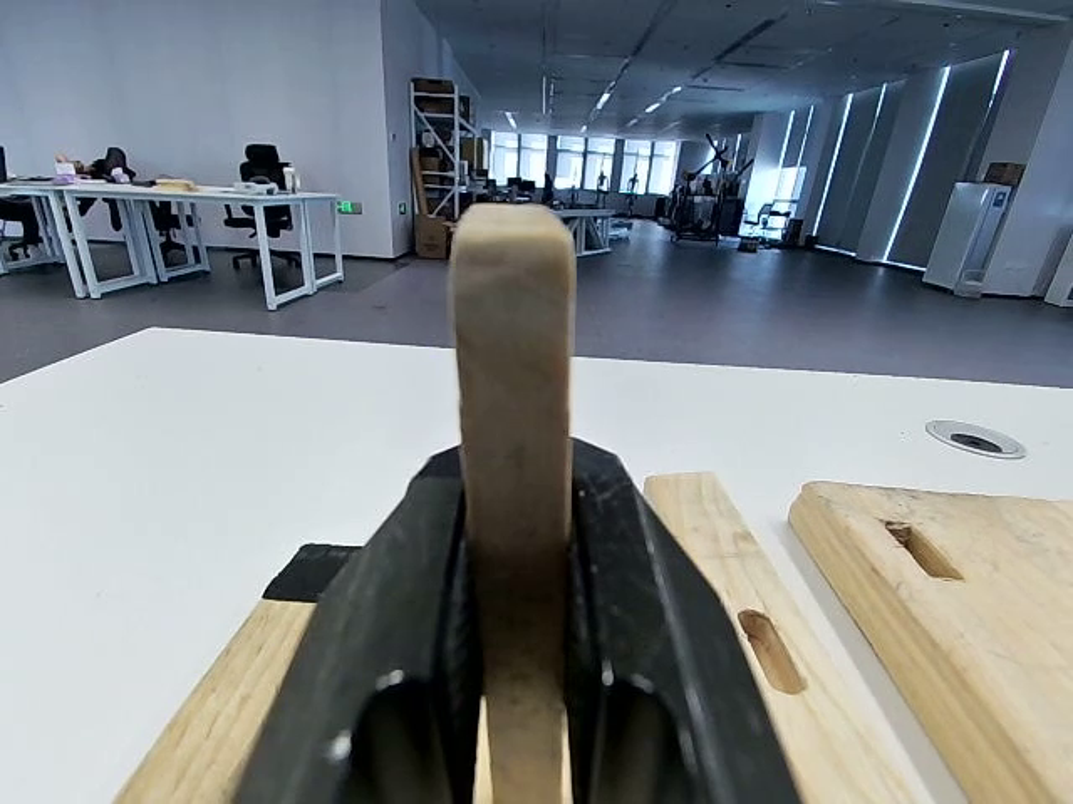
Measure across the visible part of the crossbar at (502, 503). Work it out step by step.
Physical size ≈ 1.3 cm
Opposite edges: (466, 503), (570, 503)
Size in the image = 570 - 466 = 104 px
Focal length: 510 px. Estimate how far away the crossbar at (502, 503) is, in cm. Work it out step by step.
Depth = focal length × physical size / size in the image = 510 × 1.3 / 104 = 6.4 cm
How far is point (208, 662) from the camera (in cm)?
15.4
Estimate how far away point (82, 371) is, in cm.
34.8
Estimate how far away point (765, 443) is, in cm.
31.0
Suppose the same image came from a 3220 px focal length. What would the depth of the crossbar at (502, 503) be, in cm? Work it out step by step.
Depth = focal length × physical size / size in the image = 3220 × 1.3 / 104 = 40.2 cm
